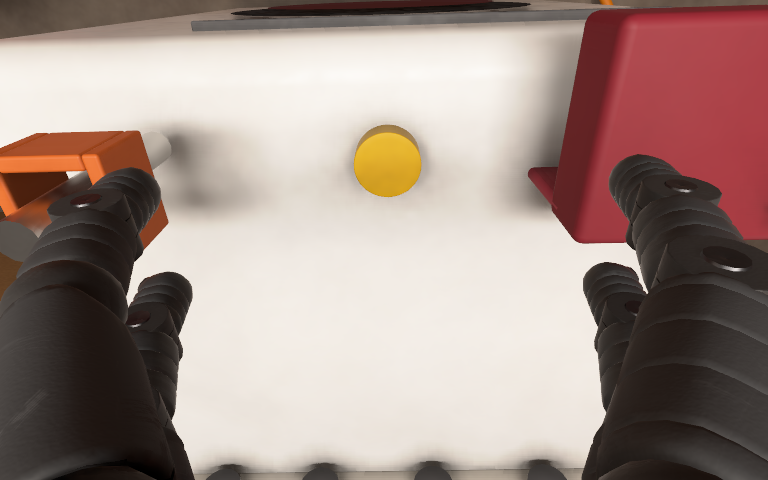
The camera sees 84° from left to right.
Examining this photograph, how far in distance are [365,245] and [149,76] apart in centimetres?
24.7

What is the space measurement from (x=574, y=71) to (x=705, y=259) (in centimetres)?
34.3

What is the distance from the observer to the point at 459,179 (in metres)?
0.412

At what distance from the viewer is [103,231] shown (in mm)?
92

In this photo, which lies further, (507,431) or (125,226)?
(507,431)

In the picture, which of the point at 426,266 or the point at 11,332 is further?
the point at 426,266

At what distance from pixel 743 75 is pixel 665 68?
0.047m

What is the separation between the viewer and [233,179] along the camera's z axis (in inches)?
16.23

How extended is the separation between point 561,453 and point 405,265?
40.7 centimetres

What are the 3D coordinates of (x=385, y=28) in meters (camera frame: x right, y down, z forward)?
(0.001, -0.189, 0.383)

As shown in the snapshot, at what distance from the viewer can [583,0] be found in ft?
3.536

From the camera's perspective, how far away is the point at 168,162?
0.404 metres

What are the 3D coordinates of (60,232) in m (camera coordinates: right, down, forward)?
(-0.066, -0.002, 0.088)

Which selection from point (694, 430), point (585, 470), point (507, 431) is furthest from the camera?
point (507, 431)

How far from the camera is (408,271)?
466 mm

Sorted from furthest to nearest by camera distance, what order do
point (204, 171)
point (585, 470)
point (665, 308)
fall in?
point (204, 171) → point (585, 470) → point (665, 308)

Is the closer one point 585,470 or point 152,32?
point 585,470

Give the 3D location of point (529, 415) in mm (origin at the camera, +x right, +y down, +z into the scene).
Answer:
(199, 240, 586)

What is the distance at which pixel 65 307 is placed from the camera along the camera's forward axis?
0.214 ft

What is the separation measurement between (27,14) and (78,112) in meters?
1.066

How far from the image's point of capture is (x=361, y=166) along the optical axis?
37.8cm

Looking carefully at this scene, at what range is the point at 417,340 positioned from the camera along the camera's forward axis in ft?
1.696

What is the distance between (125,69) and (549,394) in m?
0.595
